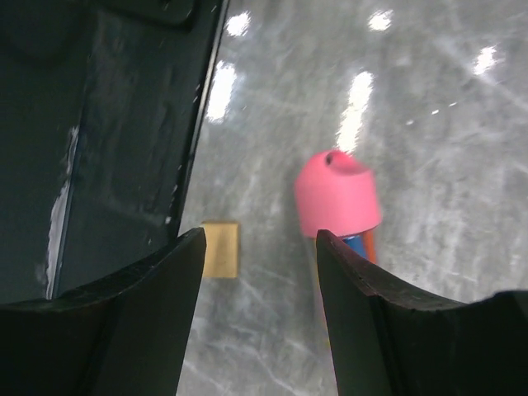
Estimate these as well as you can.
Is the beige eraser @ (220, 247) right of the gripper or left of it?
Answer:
Should be left.
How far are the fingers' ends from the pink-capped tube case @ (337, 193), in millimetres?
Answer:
It measures 43 millimetres.
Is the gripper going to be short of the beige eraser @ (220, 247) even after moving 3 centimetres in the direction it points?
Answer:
nope
